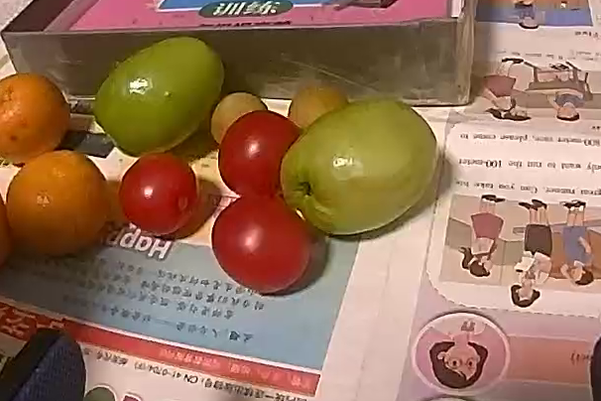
Q1. With the camera turned upside down around its lens axis, which side of the green fruit near (360, 166) would the tomato near (261, 242) be on, left or right?
A1. right

Q2. A caption banner slides in from one edge of the photo. From which edge, bottom or top, must it come to cover the tomato near (261, 242) before the green fruit near (360, 166)?
A2. bottom

Q3. If the tomato near (261, 242) were exchanged with the green fruit near (360, 166), would the tomato near (261, 242) have to travel leftward in the camera's view?
A3. no

